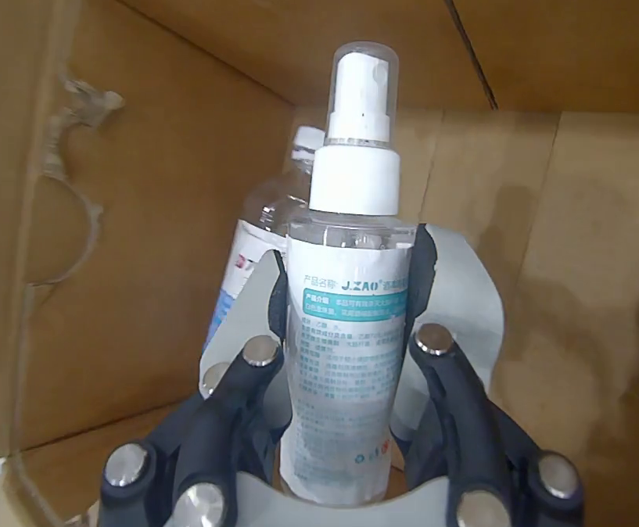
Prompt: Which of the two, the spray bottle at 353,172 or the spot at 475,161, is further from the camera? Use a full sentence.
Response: Of the spray bottle at 353,172 and the spot at 475,161, the one farther from the camera is the spot at 475,161.

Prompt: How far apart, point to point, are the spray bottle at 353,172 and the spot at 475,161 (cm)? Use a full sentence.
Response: Taking depth into account, the spray bottle at 353,172 and the spot at 475,161 are 13.1cm apart.

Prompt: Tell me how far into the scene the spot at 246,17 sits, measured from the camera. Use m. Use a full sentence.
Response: The depth of the spot at 246,17 is 0.162m.

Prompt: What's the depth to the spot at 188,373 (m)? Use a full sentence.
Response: The distance from the camera to the spot at 188,373 is 0.254m.

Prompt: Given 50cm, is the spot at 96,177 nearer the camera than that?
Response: Yes

